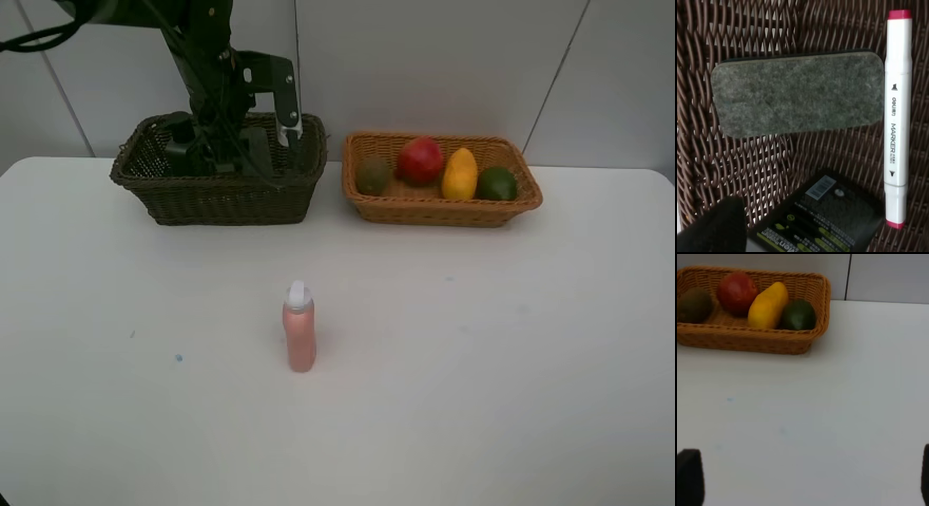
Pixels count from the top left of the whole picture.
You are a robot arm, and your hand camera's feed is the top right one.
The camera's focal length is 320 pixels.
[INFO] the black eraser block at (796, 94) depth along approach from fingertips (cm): 9.8
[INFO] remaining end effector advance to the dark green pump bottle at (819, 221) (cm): 7.2
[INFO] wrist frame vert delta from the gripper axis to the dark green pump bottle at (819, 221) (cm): down 6.6
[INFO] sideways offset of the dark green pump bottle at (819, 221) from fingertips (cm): left 1.2
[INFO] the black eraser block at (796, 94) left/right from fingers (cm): left 2.6
